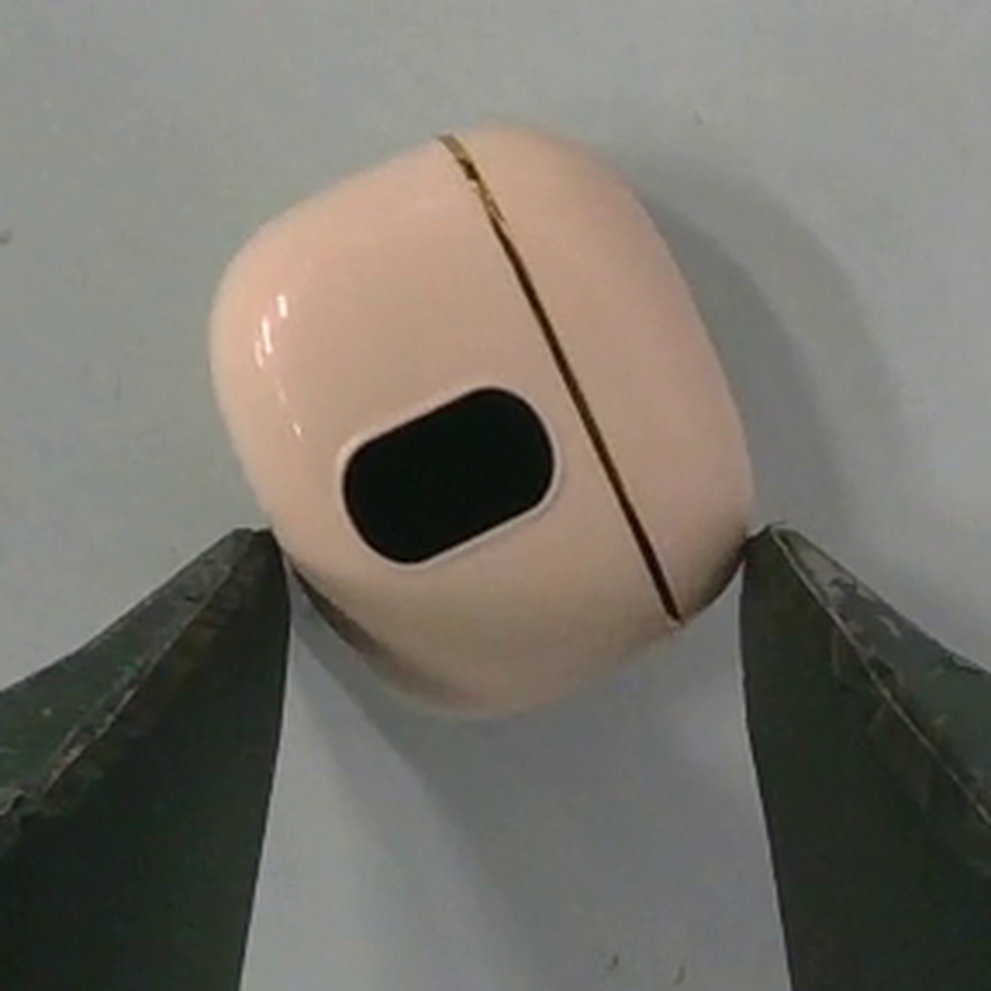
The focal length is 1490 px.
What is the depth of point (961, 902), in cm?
7.5
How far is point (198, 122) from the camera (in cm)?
14.5
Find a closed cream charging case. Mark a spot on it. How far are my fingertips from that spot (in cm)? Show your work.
Where the fingertips would meet: at (511, 564), depth ≈ 14.9 cm
Closed cream charging case: at (481, 419), depth ≈ 13.0 cm
Forward = object depth - fingertip depth = 13.0 - 14.9 = -1.9 cm
Right of the fingertips ≈ -0.3 cm
Down from the fingertips ≈ -1.5 cm
Distance = √(forward² + right² + down²) = √((-1.9)² + (-0.3)² + (-1.5)²) = 2.4 cm
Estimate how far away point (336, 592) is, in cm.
13.2
